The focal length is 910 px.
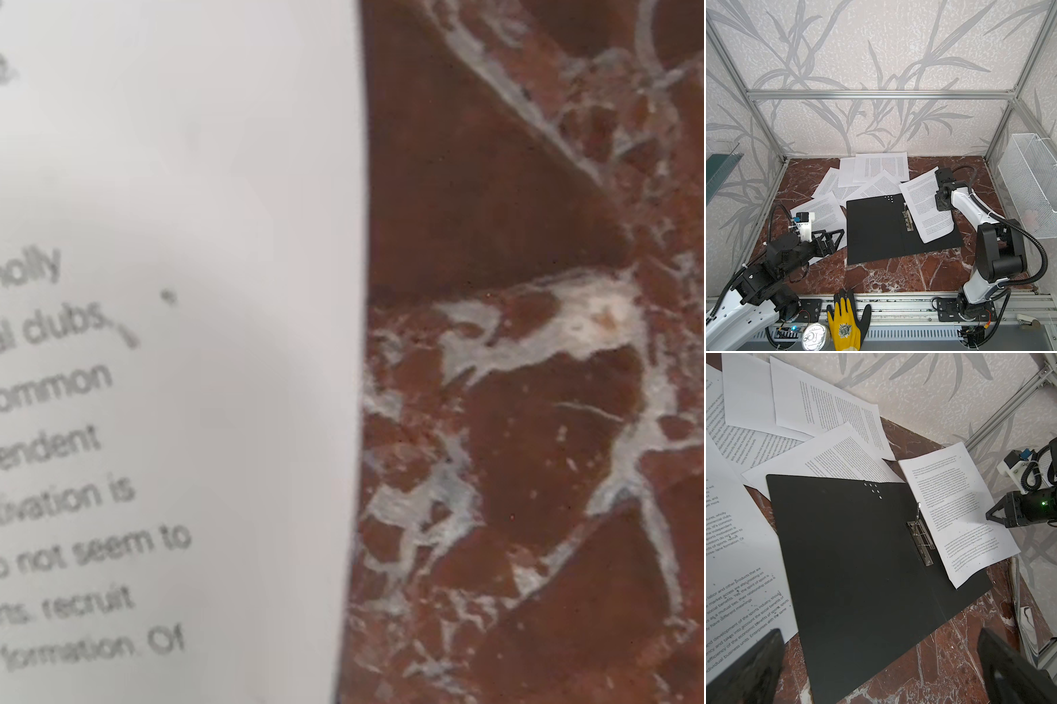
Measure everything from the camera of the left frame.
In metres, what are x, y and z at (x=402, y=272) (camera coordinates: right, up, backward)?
(0.009, 0.015, -0.195)

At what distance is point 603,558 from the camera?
0.21m

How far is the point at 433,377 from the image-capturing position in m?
0.20

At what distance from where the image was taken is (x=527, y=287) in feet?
0.68

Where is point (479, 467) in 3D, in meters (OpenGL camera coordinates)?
(0.026, -0.024, -0.203)

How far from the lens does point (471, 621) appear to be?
0.20 meters

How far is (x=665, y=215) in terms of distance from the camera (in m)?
0.22

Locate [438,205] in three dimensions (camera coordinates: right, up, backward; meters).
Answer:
(0.017, 0.028, -0.198)

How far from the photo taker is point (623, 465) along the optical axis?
0.709ft

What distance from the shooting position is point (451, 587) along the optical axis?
0.20 m

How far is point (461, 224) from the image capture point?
0.20m

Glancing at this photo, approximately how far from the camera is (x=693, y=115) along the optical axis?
0.723ft
